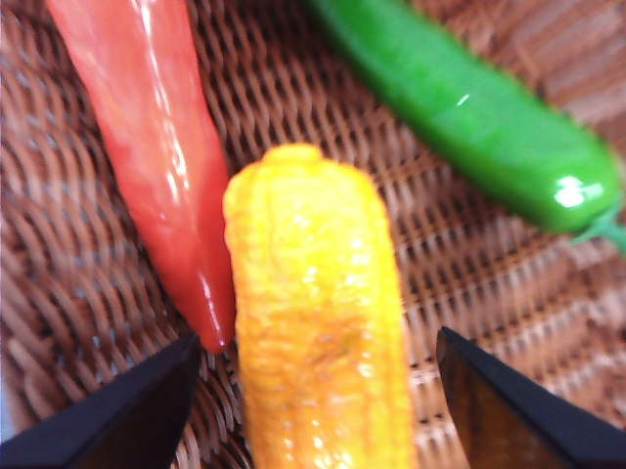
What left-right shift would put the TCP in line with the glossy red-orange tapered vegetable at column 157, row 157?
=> Left by 1.9 inches.
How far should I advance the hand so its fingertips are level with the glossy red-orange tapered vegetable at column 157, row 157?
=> 1.1 inches.
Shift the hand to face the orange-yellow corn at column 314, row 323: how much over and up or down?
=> Left by 0.1 inches, up by 0.4 inches.
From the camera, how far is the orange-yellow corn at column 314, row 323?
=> 4.4 inches.
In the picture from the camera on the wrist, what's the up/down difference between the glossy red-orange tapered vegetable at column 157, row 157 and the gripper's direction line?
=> Up by 1.8 inches.
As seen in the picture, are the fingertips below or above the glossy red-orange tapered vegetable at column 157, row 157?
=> Below.
